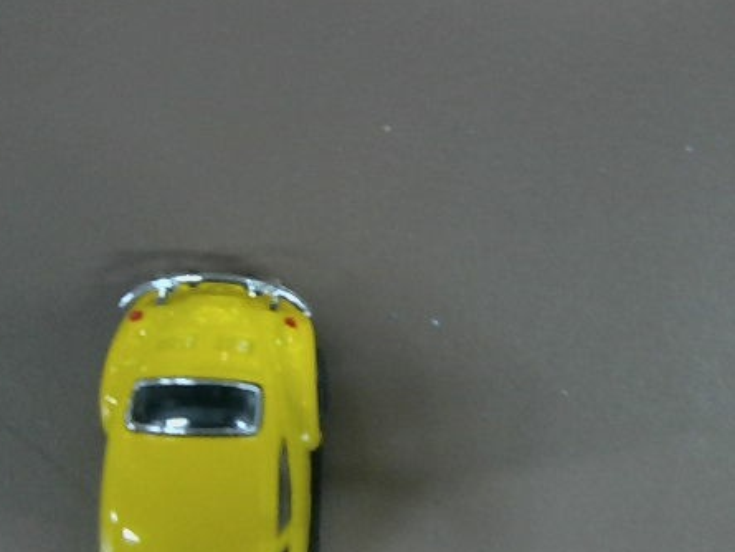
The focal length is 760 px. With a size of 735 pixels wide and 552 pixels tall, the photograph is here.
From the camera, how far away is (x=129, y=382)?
0.502ft

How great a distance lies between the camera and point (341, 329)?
0.586 feet

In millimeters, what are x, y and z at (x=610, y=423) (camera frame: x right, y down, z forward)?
(58, 35, 180)

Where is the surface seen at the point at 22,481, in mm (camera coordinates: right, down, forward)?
(-84, 50, 187)

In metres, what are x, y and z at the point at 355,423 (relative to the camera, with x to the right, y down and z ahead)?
(-0.003, 0.035, 0.182)

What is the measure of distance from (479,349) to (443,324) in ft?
0.034

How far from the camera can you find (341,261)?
176 mm

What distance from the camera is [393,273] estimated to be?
0.176 m

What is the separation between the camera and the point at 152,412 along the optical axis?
0.489 ft

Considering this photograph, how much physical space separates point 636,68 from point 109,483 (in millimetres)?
140

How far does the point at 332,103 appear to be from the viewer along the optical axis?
171 mm

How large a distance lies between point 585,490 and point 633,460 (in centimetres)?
1.4

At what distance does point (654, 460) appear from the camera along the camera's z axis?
180 millimetres

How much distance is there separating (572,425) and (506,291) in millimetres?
36

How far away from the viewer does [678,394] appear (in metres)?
0.178

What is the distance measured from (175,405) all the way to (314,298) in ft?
0.141

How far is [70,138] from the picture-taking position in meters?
0.175

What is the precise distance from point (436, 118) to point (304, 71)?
3.1cm
